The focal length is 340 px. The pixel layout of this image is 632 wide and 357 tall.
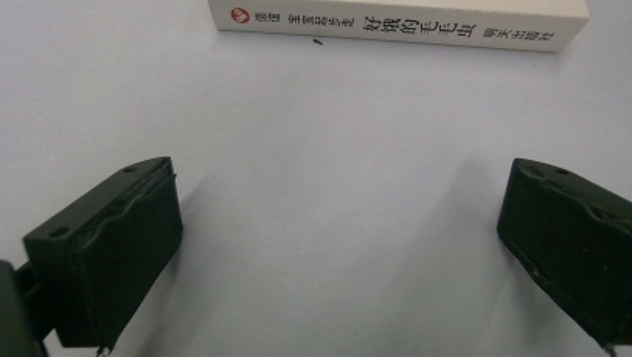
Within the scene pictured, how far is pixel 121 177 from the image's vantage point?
2.84 inches

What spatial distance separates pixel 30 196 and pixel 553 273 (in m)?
0.137

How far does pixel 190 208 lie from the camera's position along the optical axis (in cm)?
9.9

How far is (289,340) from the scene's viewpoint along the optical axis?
85 mm

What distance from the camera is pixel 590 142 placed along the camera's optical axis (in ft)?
0.360

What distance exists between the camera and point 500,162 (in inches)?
4.17

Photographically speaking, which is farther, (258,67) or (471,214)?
(258,67)

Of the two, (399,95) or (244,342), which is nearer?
(244,342)

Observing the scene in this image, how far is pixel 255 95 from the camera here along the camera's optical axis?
115 millimetres

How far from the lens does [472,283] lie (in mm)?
91

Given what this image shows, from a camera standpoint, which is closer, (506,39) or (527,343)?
(527,343)

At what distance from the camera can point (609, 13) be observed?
0.133 m

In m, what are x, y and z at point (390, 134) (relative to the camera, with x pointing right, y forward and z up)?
(0.024, 0.109, 0.014)

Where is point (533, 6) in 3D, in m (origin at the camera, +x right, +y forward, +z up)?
(0.073, 0.111, 0.057)

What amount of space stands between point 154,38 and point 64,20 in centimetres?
3.6

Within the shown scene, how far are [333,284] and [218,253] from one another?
33 mm

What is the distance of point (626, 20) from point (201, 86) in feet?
0.544

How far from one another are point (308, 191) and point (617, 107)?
0.112m

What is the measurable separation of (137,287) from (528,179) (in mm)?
85

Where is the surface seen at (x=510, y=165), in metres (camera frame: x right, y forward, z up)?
(0.062, 0.106, 0.004)

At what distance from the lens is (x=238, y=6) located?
115 mm
